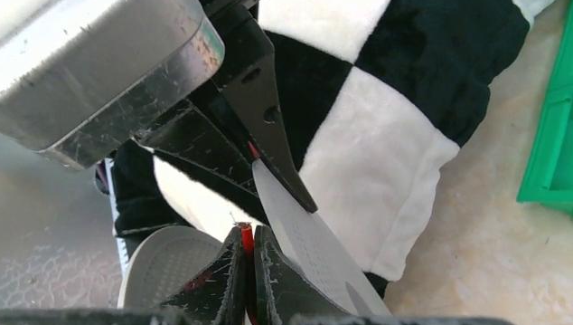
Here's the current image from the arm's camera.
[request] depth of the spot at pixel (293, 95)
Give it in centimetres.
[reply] 33.2
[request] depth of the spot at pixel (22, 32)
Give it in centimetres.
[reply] 6.0
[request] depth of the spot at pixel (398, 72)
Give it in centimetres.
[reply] 32.9
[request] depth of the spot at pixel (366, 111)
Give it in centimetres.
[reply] 32.6
